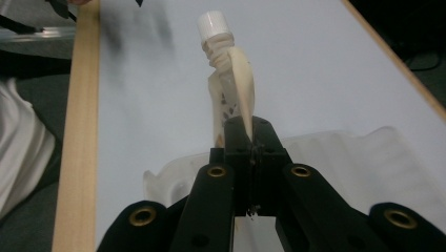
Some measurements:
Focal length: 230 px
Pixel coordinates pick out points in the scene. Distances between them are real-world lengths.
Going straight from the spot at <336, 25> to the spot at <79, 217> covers 52 centimeters.
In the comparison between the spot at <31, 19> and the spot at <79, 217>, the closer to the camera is the spot at <79, 217>.
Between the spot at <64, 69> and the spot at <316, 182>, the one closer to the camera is the spot at <316, 182>.
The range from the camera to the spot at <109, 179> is 26 centimeters.
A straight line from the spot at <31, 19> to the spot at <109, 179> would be 152 centimeters long.
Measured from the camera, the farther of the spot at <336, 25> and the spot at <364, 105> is the spot at <336, 25>.
